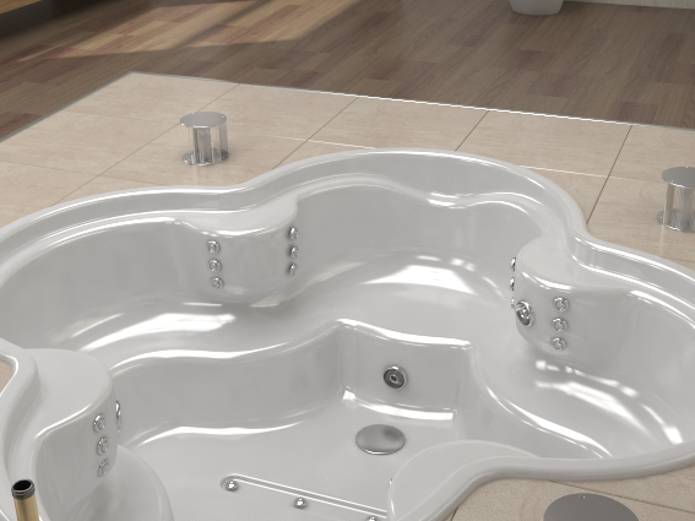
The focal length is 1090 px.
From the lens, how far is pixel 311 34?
4.86m

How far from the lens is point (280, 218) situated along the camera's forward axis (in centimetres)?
320

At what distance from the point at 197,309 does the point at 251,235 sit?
0.34 meters

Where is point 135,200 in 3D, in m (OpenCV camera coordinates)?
(-0.63, -0.18, 3.23)

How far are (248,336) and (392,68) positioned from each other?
1.57 meters

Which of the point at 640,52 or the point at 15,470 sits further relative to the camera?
the point at 640,52

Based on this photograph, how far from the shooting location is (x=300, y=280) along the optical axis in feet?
11.3

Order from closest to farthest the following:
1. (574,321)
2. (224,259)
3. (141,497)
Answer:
1. (141,497)
2. (574,321)
3. (224,259)

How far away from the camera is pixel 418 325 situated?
131 inches

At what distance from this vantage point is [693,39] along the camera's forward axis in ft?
15.3

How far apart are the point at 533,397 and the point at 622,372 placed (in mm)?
245

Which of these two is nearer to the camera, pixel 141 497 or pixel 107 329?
pixel 141 497

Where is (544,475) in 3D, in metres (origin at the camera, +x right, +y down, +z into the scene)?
(0.36, 0.39, 2.03)

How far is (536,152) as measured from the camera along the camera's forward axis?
351 centimetres

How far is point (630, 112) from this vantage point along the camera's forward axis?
12.6 feet

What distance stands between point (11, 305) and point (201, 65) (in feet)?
5.90

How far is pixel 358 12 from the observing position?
5.20m

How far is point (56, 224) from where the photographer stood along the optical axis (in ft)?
10.3

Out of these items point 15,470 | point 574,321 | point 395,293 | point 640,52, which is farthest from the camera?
point 640,52

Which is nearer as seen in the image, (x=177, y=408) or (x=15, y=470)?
(x=15, y=470)

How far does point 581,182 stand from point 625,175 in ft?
0.49

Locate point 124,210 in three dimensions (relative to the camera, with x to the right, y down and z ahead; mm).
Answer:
(-667, -151, 3233)

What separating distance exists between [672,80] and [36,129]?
238 cm
